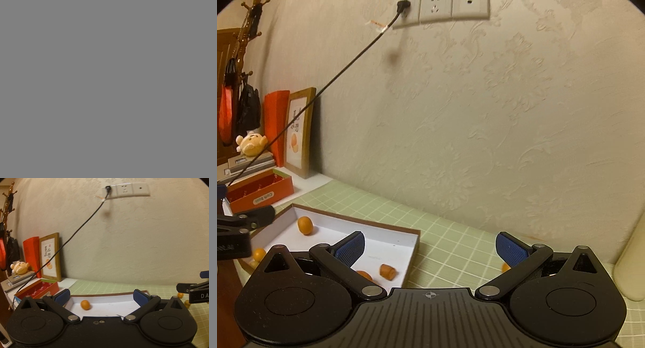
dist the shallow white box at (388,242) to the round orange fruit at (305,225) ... 18.9 centimeters
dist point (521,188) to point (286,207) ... 54.1 centimeters
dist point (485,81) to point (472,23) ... 14.8 centimeters
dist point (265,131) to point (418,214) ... 93.9 centimeters
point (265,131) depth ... 74.9 centimeters
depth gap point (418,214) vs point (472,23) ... 16.7 centimeters
